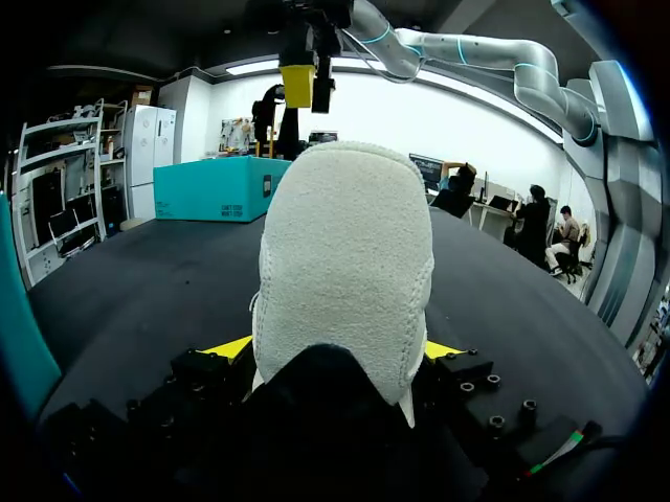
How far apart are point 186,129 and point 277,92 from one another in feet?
5.430

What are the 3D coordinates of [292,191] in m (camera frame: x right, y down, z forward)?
(-0.014, -0.022, 0.071)

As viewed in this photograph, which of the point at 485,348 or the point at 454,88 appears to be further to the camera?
the point at 454,88

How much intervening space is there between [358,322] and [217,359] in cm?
5.5

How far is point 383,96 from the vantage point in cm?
250.8

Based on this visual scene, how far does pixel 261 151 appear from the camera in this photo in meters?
2.441

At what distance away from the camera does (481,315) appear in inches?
7.47

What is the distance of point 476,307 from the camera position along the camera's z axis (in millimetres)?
203

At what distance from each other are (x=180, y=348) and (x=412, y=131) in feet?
11.112

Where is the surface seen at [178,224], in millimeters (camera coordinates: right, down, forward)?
(-350, -72, 409)

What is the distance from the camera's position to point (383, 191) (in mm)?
68

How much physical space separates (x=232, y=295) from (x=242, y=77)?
157.50 inches

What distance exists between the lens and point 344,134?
9.078ft

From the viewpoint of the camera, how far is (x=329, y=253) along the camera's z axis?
2.64 inches

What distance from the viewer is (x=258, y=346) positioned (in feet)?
0.230

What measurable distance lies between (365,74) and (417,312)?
3569 mm

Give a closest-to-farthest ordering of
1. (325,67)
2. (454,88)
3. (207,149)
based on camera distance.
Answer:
(325,67)
(454,88)
(207,149)

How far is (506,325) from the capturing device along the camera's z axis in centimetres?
17.0

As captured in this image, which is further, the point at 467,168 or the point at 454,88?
the point at 454,88

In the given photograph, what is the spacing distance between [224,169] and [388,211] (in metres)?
0.436

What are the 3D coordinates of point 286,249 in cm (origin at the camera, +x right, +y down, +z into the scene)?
(-1.5, -0.2, 6.9)

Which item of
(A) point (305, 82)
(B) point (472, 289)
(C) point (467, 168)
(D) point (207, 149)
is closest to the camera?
(A) point (305, 82)
